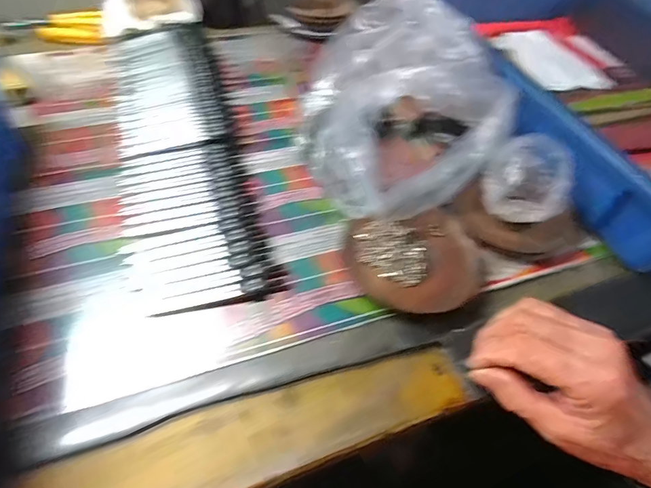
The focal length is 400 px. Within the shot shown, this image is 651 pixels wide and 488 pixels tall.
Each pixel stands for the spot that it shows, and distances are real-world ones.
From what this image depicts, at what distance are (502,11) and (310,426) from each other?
2.169 ft

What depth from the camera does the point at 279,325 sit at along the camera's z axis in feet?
1.012

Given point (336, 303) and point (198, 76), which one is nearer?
point (336, 303)

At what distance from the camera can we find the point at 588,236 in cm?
37.5

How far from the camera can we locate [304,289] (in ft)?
1.066

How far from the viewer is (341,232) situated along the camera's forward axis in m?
0.347

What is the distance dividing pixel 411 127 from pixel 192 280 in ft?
0.981

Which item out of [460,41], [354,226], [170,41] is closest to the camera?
[354,226]

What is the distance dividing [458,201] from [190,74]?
0.334 m

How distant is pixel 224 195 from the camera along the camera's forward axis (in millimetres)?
376

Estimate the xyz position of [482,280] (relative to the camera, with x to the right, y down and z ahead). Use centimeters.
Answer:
(13.2, 3.1, 33.5)

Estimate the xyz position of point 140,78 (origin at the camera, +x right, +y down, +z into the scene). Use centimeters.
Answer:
(-21.3, -19.0, 46.8)

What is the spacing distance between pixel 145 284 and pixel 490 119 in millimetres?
351

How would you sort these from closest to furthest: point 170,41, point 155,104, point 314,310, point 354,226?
point 314,310 < point 354,226 < point 155,104 < point 170,41

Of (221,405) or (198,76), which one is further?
(198,76)

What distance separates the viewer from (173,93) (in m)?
0.444

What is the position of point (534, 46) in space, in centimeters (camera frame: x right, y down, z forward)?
(30.0, -28.4, 57.6)

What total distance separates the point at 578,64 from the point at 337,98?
36.4 cm

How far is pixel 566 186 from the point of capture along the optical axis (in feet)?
1.182

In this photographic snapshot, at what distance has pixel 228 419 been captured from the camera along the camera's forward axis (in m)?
0.263

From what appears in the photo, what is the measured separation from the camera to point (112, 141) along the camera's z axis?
15.94 inches

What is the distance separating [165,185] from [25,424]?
8.51 inches

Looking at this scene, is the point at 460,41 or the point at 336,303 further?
the point at 460,41
